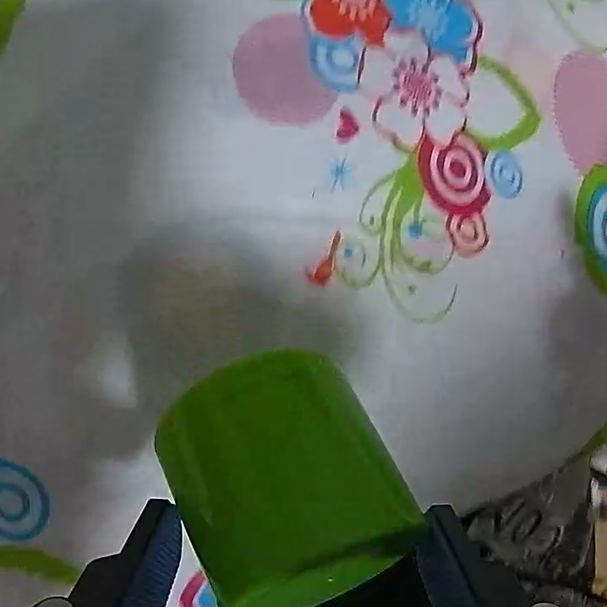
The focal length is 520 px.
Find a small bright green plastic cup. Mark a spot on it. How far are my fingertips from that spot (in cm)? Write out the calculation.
Where the fingertips would meet: at (294, 511), depth ≈ 13.1 cm
Small bright green plastic cup: at (292, 497), depth ≈ 9.4 cm
Forward = object depth − fingertip depth = 9.4 − 13.1 = -3.7 cm
Right of the fingertips ≈ 0.0 cm
Down from the fingertips ≈ -1.2 cm
Distance = √(forward² + right² + down²) = √((-3.7)² + 0.0² + (-1.2)²) = 3.9 cm
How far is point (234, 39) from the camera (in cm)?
13.2
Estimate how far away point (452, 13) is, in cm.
14.7
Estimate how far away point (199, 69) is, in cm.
13.2
